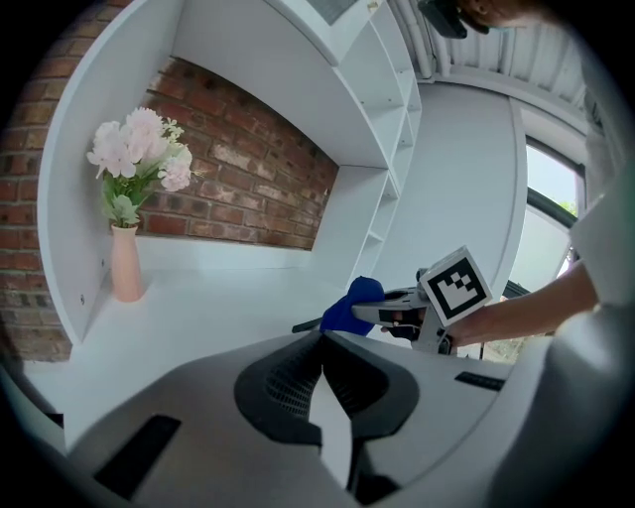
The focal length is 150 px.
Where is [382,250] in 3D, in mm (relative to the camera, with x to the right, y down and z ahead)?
(344, -29, 797)

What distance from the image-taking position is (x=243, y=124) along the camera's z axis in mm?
346

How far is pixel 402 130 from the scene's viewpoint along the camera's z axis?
574mm

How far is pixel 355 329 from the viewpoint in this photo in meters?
0.246

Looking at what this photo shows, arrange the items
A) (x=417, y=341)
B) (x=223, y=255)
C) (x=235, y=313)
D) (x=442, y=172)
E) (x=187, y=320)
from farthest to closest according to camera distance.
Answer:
(x=442, y=172)
(x=223, y=255)
(x=235, y=313)
(x=187, y=320)
(x=417, y=341)

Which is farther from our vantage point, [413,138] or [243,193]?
[413,138]

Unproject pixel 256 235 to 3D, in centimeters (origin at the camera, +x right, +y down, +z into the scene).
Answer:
(-24.5, -7.7, 55.0)

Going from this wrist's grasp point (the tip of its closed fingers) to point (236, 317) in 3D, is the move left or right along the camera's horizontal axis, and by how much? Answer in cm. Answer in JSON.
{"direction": "left", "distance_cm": 17.1}

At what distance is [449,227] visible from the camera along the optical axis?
2.219 feet

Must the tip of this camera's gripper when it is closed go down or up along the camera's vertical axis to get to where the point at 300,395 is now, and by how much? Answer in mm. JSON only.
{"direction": "down", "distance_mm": 33}

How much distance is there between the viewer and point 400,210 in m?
0.750

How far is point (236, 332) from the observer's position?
0.224 m

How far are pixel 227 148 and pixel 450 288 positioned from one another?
0.592m

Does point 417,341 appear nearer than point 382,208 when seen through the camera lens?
Yes

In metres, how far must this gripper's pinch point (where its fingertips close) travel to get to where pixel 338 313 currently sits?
0.161

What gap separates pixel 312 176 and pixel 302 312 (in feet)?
1.895

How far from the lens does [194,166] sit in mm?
306

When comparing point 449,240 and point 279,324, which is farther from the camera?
point 449,240

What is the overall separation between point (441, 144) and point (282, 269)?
1159 mm

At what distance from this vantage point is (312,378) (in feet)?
0.292

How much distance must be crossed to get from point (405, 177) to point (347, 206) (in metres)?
0.421

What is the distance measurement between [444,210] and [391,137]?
514 mm

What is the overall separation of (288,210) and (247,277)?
1.099 feet

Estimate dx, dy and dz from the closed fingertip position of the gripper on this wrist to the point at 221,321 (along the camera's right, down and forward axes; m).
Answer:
(-0.186, 0.067, 0.122)

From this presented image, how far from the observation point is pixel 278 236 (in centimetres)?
63.2

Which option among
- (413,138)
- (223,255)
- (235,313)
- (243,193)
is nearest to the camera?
(235,313)

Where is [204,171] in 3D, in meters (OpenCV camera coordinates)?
(-0.328, -0.241, 0.333)
